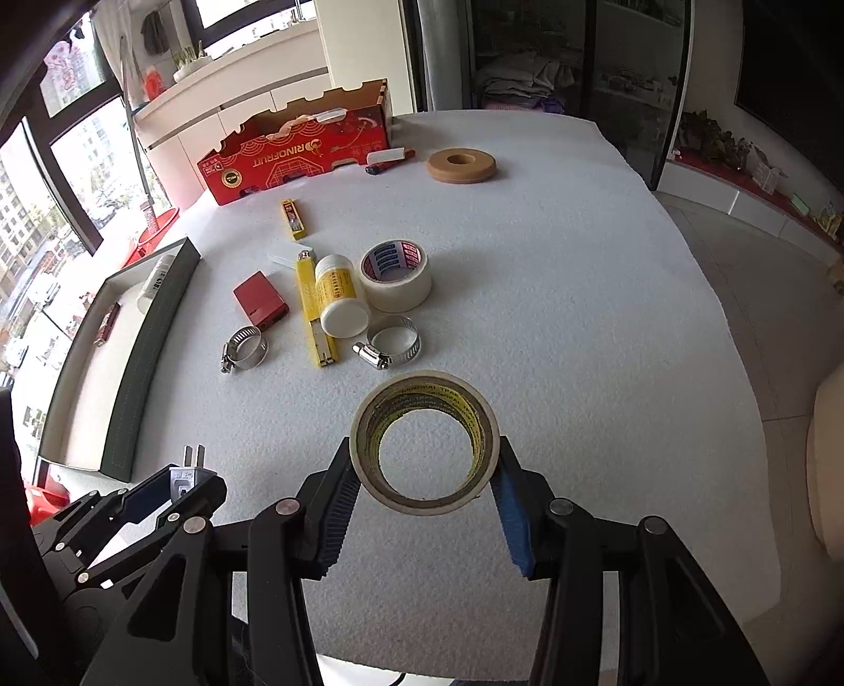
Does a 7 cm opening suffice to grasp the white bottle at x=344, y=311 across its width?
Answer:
yes
